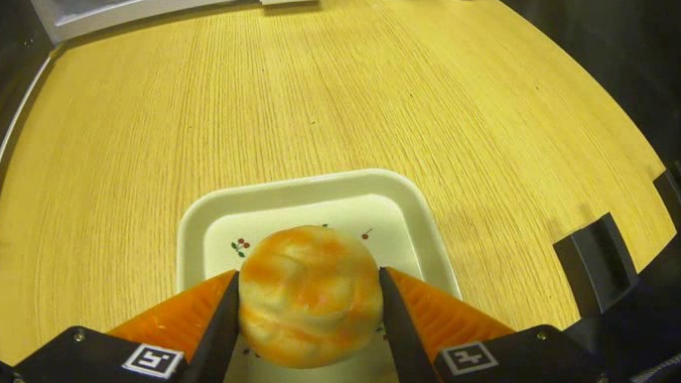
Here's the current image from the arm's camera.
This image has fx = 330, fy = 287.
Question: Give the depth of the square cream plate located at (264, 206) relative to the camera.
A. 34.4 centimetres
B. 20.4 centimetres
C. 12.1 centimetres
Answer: B. 20.4 centimetres

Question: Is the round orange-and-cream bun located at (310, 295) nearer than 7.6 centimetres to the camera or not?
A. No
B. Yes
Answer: A. No

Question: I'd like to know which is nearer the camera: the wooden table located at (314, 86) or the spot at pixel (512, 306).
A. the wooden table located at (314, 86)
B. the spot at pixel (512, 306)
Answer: B. the spot at pixel (512, 306)

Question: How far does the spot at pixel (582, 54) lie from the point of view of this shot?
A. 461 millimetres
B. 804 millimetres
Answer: A. 461 millimetres

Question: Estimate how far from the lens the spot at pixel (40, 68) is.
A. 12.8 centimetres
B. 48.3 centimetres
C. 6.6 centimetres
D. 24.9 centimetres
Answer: D. 24.9 centimetres

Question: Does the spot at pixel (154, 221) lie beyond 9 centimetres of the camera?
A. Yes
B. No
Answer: A. Yes

